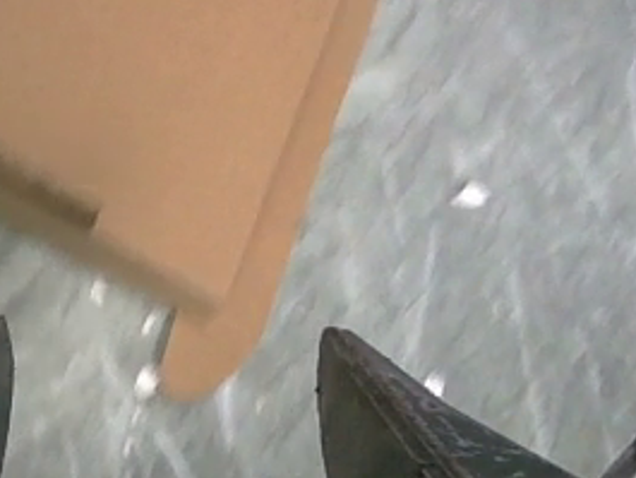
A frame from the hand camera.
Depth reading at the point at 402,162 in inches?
12.8
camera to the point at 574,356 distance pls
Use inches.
14.5
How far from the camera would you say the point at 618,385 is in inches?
15.0
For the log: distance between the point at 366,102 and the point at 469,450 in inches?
9.1
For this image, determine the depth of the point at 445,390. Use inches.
12.8
